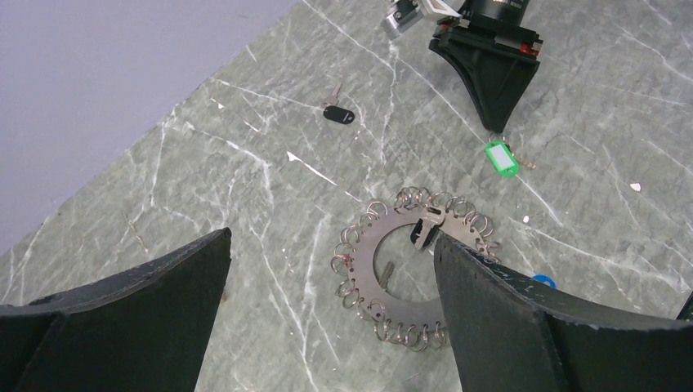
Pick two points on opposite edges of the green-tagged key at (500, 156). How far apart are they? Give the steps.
True span ≈ 4.8 cm
Endpoints: (491, 141), (513, 176)
Span in pixels = sqrt((513 - 491)^2 + (176 - 141)^2) = 41 px
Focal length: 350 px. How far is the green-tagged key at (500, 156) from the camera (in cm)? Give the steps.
Distance = focal length * true span / span in pixels = 350 * 4.8 / 41 = 41.0 cm
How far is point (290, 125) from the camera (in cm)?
51.7
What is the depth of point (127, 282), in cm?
8.8
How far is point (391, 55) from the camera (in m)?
0.53
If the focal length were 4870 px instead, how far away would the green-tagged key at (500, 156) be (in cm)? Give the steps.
Distance = focal length * true span / span in pixels = 4870 * 4.8 / 41 = 570.1 cm
